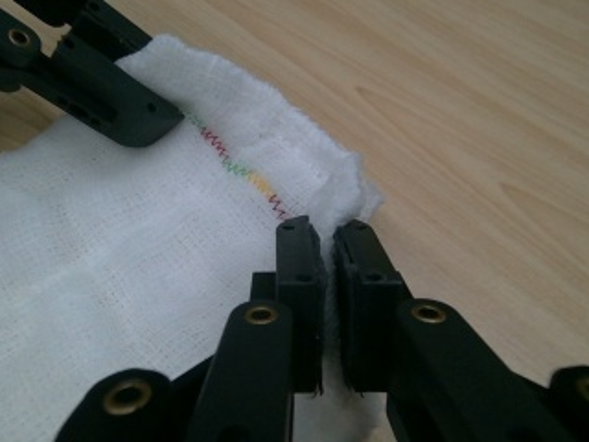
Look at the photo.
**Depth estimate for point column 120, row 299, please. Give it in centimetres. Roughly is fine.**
About 10 cm

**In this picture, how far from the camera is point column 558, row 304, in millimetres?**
About 136 mm

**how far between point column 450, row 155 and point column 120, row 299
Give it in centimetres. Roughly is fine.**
About 14 cm

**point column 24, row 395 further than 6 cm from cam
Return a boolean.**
True

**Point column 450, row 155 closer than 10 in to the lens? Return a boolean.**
True

